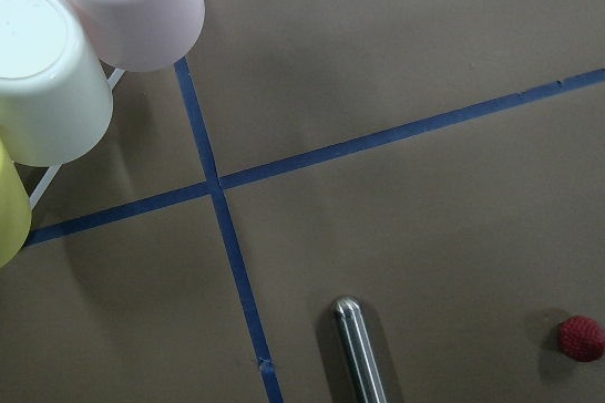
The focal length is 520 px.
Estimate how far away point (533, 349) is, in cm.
37.2
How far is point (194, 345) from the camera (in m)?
0.369
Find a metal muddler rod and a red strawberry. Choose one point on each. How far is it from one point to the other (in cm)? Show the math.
Metal muddler rod: at (363, 371), depth ≈ 35.3 cm
Red strawberry: at (581, 337), depth ≈ 35.0 cm
Offset across the image ≈ 15.0 cm
Depth offset = 35.3 - 35.0 = 0.3 cm
Total distance = √(offset across the image² + depth offset²) = √(15.0² + 0.3²) = 15.0 cm
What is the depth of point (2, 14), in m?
0.221
